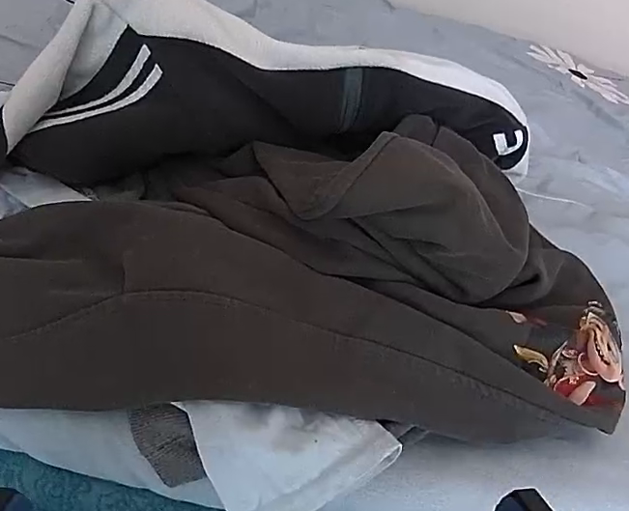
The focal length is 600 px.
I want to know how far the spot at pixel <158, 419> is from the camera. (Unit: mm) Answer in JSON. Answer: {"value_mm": 274}
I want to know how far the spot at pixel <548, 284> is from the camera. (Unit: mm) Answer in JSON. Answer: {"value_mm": 337}
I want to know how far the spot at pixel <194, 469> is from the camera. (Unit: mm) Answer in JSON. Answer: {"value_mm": 275}
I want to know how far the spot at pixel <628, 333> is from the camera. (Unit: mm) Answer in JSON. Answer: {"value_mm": 401}
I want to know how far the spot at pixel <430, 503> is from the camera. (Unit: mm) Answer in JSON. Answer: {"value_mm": 284}
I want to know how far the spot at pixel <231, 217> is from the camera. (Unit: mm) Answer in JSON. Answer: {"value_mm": 350}
